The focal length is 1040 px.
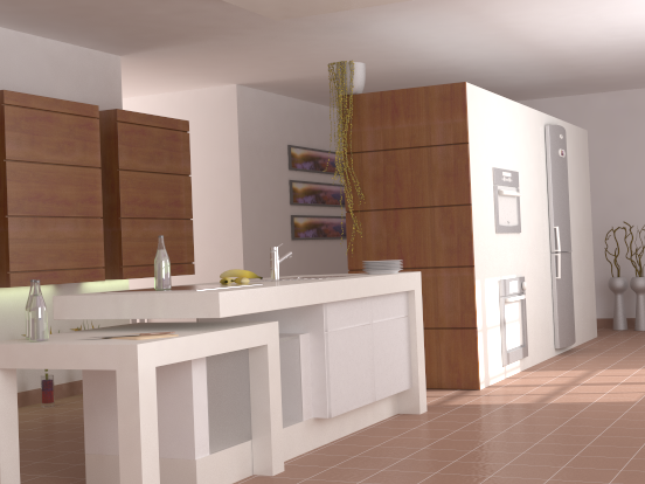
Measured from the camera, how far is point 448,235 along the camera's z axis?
6.77 metres

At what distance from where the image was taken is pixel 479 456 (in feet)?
15.1

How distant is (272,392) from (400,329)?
57.2 inches

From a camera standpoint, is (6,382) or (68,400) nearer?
(6,382)

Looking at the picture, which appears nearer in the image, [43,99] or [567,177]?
[43,99]

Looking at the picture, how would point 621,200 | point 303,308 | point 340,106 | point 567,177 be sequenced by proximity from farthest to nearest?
1. point 621,200
2. point 567,177
3. point 340,106
4. point 303,308

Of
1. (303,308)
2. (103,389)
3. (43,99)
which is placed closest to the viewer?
(103,389)

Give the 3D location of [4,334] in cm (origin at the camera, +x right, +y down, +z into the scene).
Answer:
(-206, 60, 675)

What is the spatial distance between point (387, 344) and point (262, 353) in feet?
4.23

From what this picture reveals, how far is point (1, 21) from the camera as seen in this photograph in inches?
263

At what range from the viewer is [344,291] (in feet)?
16.4

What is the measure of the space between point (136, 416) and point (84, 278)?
3.46 m

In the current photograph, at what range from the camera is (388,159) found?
22.8 feet

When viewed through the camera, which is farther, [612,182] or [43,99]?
[612,182]

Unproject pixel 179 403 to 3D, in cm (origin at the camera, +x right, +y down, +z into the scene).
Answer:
(-56, 63, 409)

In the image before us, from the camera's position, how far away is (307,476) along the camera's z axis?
14.3 feet

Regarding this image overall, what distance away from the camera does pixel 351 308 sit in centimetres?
516

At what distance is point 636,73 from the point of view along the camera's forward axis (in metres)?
9.74

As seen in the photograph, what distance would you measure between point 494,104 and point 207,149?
3.28 metres

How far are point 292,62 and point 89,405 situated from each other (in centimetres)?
478

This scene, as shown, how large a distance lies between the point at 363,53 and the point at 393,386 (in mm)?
3473

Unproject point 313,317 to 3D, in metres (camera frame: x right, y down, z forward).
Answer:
(-0.04, 0.36, 4.95)

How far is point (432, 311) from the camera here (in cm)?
682
